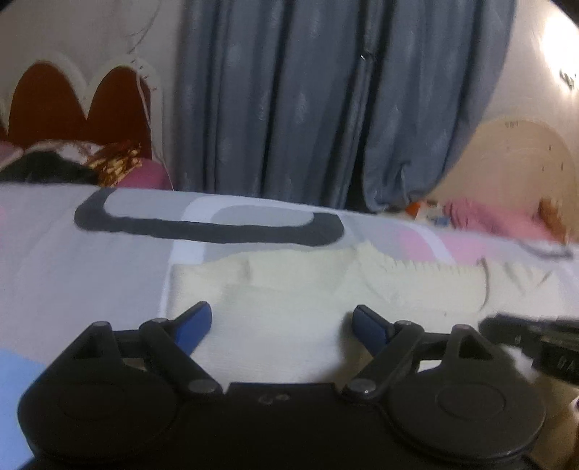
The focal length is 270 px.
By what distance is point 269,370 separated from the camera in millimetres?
120

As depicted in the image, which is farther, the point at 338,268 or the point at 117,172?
the point at 117,172

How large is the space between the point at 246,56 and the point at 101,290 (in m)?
0.95

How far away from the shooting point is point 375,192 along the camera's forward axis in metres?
1.08

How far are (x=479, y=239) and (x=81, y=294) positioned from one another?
398mm

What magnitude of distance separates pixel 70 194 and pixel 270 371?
26.8 centimetres

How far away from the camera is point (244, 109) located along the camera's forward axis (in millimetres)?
897

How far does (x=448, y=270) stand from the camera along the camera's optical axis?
0.678 feet

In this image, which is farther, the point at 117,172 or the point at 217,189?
the point at 217,189

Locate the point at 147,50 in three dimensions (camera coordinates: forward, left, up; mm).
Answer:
(786, 567, 811)

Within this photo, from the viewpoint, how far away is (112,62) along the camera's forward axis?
0.77 meters

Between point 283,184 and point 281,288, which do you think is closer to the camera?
point 281,288

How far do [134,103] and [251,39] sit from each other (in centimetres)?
53.2

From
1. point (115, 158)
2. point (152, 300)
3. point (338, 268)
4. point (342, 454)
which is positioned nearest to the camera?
point (342, 454)

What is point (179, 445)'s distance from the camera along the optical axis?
40mm

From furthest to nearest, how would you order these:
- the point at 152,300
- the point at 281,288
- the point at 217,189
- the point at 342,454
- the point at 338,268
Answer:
the point at 217,189 > the point at 338,268 > the point at 281,288 > the point at 152,300 > the point at 342,454

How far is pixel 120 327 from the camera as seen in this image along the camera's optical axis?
0.12m

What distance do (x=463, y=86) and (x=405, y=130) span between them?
1.282 ft

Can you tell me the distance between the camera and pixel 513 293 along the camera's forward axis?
19.2 centimetres

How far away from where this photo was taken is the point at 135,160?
93.3 centimetres

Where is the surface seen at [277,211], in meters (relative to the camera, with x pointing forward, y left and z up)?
(0.243, 0.006, 0.031)

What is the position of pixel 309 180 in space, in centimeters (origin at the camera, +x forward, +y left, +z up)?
(113.7, -11.1, 28.4)

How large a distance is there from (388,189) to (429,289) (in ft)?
3.19
